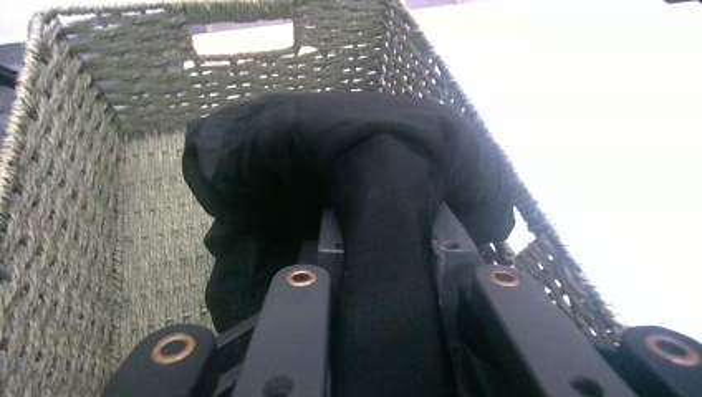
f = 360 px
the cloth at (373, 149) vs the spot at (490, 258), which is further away The spot at (490, 258) is farther.
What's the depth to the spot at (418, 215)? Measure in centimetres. The spot at (418, 215) sits about 8.8 cm away.
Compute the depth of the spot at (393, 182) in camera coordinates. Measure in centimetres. I'd say 9.0 cm.
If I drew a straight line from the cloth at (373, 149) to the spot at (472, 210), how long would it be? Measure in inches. My estimate is 2.0 in.
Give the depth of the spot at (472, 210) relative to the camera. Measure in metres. Somewhere near 0.124 m.
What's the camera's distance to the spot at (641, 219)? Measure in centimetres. Roughly 34.1 cm from the viewpoint.
